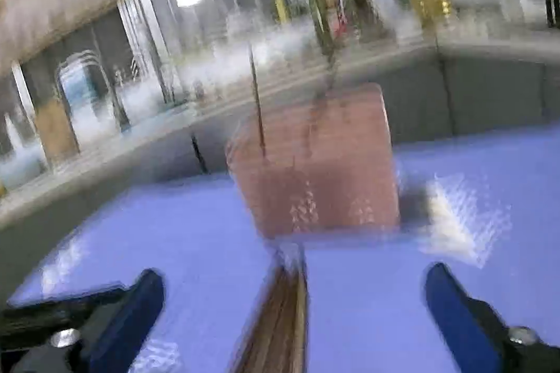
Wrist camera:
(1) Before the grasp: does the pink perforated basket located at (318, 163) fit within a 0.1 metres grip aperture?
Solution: no
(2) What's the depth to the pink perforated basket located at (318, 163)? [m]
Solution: 0.30 metres
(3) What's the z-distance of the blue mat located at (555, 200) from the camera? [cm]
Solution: 26 centimetres
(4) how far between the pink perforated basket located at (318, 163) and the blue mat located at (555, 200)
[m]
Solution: 0.26 metres
